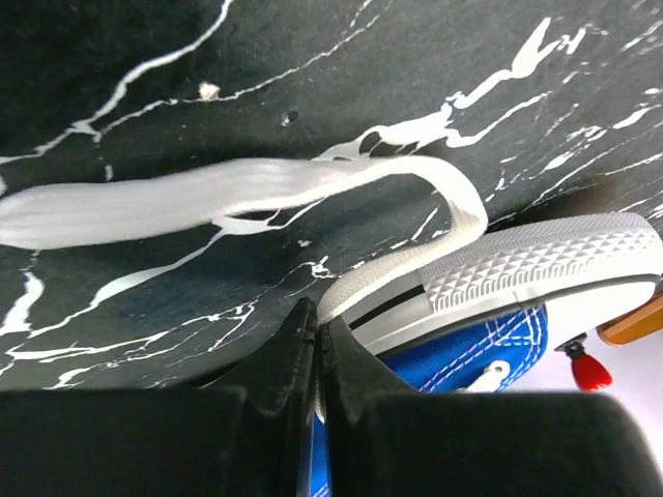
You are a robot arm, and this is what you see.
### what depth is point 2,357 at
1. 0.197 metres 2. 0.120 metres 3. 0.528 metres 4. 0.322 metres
2. 0.120 metres

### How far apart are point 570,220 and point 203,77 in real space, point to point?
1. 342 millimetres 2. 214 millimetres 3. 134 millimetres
3. 134 millimetres

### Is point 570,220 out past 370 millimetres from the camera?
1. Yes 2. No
2. No

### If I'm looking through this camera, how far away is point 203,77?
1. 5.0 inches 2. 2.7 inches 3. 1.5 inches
2. 2.7 inches

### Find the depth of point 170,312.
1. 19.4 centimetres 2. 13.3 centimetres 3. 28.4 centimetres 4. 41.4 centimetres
2. 13.3 centimetres

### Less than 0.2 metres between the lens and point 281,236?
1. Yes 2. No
1. Yes

